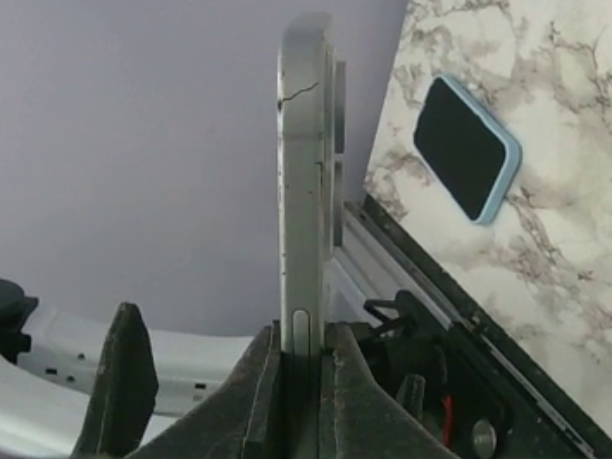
| the surface at (435,342) vs the surface at (599,38) farther | The surface at (435,342) |
| the surface at (243,114) depth from viewpoint | 74.7 centimetres |
| the surface at (435,342)–the surface at (18,351) distance | 32.8 centimetres |
| direct distance the surface at (242,182)–the surface at (599,38) | 43.8 centimetres |
| farther one between the surface at (242,182) and the surface at (483,297) | The surface at (242,182) |
| distance from the surface at (566,383) to the surface at (483,297) | 11.2 centimetres |
